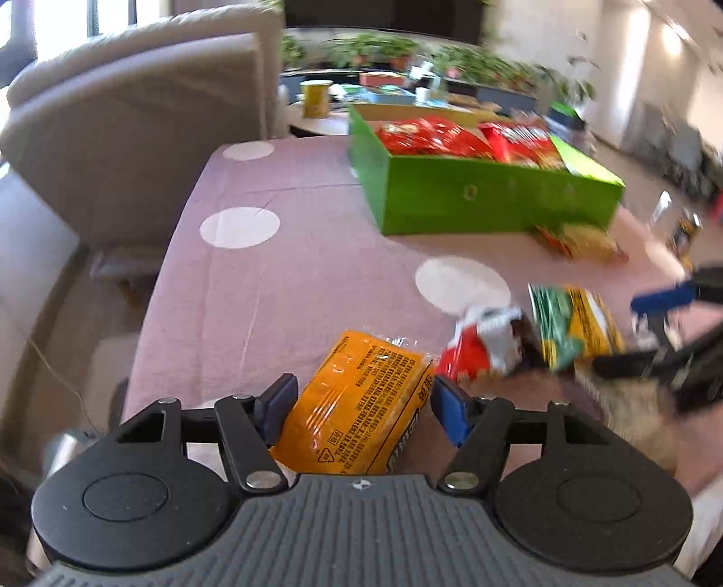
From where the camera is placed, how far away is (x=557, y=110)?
213.5 centimetres

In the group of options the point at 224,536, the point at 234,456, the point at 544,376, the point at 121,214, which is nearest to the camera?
the point at 224,536

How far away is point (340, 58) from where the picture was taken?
1951 millimetres

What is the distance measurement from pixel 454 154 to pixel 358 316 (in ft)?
0.68

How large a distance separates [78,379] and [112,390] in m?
0.15

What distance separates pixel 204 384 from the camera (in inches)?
6.47

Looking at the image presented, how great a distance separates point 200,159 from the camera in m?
0.54

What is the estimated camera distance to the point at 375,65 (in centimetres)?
201.4

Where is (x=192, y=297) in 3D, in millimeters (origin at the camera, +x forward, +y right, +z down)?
(209, -114, -4)

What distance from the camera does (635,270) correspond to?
27.1 centimetres

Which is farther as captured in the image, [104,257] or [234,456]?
[104,257]

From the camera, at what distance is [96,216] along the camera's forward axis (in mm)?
580

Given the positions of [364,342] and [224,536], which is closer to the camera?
[224,536]

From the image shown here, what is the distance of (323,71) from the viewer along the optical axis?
1.93 m

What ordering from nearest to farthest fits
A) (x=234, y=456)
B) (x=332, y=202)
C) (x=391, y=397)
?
(x=234, y=456), (x=391, y=397), (x=332, y=202)

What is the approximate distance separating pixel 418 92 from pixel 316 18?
4.755 feet

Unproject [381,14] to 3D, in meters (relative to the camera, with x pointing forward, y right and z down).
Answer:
(1.809, 0.146, -2.126)

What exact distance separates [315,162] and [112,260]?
0.71 metres

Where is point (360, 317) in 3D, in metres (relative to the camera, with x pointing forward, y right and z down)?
(0.207, 0.000, 0.009)

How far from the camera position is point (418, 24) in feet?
6.25

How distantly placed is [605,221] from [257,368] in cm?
37.2

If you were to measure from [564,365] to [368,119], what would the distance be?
0.35 meters

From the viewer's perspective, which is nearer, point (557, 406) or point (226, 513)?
point (226, 513)
